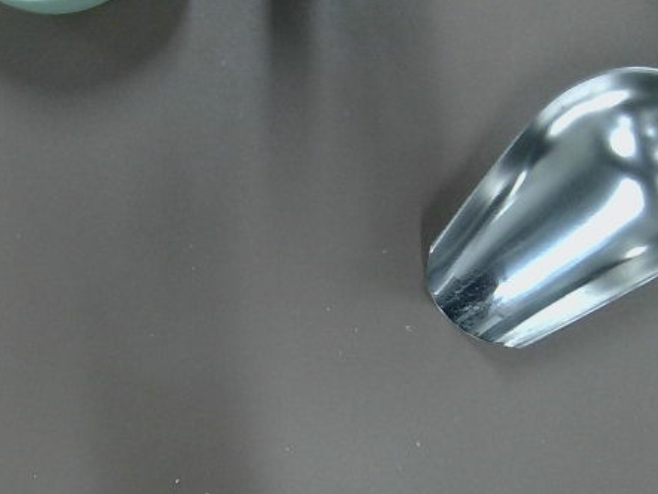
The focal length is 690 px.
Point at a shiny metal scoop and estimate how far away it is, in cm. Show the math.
Position in the image: (590, 207)
Edge pixels: (530, 124), (622, 294)
Span in the image = √((622 - 530)² + (294 - 124)²) = 193 px
Real span ≈ 9.5 cm
Depth = focal length × real span / span in the image = 690 × 9.5 / 193 = 34.0 cm
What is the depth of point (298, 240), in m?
0.373
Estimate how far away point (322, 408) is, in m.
0.375
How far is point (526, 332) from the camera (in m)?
0.348
